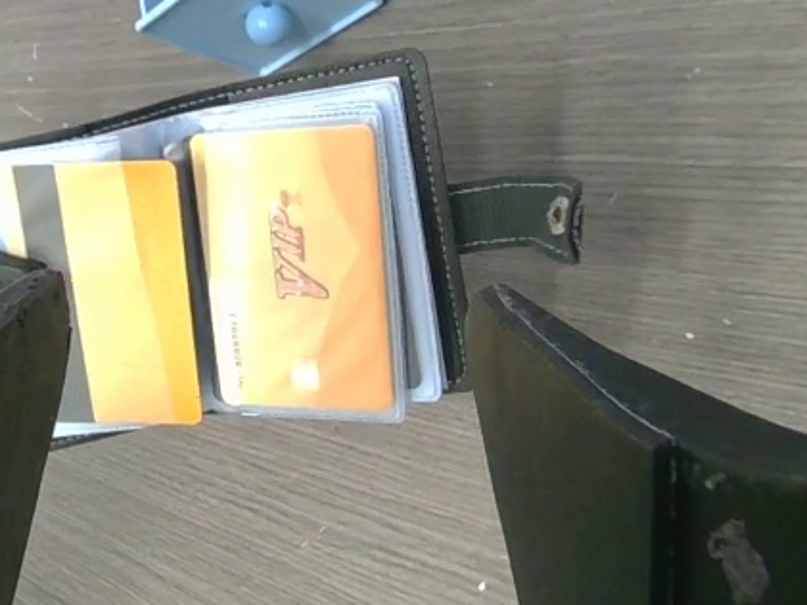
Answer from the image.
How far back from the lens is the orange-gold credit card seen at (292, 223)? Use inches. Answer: I'd estimate 9.0 in.
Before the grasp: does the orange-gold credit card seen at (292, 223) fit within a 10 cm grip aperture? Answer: Yes
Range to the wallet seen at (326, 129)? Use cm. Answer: It's 22.0 cm away.
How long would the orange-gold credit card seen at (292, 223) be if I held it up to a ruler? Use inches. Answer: About 3.1 in, I think.
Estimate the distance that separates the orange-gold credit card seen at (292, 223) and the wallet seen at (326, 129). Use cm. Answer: approx 2.8 cm
